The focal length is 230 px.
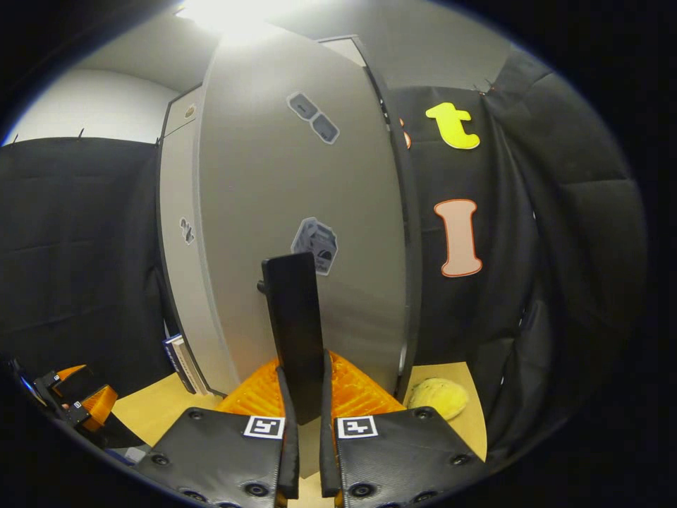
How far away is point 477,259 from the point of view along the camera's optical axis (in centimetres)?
22.6

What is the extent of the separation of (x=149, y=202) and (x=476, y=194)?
0.891 meters

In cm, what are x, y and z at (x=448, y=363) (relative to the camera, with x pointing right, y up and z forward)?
(14.6, -15.5, 23.3)

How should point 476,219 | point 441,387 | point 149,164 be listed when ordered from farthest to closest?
point 149,164, point 476,219, point 441,387

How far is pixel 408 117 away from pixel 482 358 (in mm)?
367

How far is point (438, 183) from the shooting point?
227mm

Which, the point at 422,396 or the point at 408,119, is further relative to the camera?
the point at 408,119

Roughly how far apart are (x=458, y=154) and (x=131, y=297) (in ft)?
3.237

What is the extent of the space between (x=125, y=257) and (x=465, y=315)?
0.959 metres

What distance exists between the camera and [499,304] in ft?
0.718

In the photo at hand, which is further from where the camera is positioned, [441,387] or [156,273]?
[156,273]

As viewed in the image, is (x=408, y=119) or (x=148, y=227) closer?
(x=408, y=119)

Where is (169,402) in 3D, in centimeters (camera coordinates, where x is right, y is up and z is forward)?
(-17.8, -18.7, 14.0)

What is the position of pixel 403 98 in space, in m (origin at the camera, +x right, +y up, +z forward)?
(0.097, 0.234, 0.224)

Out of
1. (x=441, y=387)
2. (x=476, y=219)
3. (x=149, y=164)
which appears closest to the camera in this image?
(x=441, y=387)

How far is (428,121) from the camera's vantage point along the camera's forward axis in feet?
0.723

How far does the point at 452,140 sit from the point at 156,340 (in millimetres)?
1039

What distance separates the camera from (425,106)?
218mm

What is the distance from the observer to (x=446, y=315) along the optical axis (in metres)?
0.241

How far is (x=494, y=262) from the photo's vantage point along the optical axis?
0.723 feet

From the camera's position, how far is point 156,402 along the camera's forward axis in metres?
0.132

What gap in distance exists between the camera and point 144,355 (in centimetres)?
54.8

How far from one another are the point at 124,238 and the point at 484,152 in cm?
99.3
